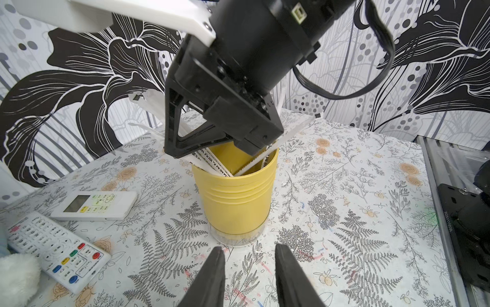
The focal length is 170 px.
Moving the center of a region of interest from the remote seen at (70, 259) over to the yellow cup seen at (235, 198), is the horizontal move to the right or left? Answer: Right.
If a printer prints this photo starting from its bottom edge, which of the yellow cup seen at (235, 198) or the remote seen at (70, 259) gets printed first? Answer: The remote.
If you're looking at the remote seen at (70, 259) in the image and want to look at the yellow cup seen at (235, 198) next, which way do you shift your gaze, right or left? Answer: Right.
